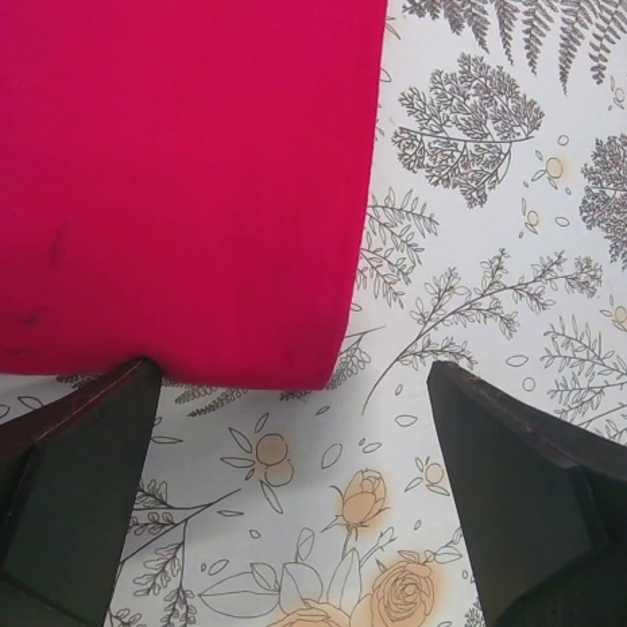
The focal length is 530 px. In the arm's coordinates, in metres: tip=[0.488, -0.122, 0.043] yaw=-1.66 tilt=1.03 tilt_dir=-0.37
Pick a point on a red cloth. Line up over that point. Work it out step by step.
Red cloth: at (124, 165)
Where the gripper would land: (278, 371)
Error right in the image ≈ -0.047 m
Error up in the image ≈ 0.054 m
Image right, in the arm's axes = (cos(yaw), sin(yaw)) = (cos(-1.66), sin(-1.66)) = (-0.089, -0.996)
Image up, in the arm's axes = (-sin(yaw), cos(yaw)) = (0.996, -0.089)
Move = error right · image right + error up · image up = -0.047 · (-0.089, -0.996) + 0.054 · (0.996, -0.089) = (0.058, 0.042) m
New position = tip + move = (0.488, -0.122) + (0.058, 0.042) = (0.546, -0.080) m
Distance to move = √(0.058² + 0.042²) = 0.072 m
Lined up before the move (within 0.02 m)? 0.072 ≥ 0.02, so no
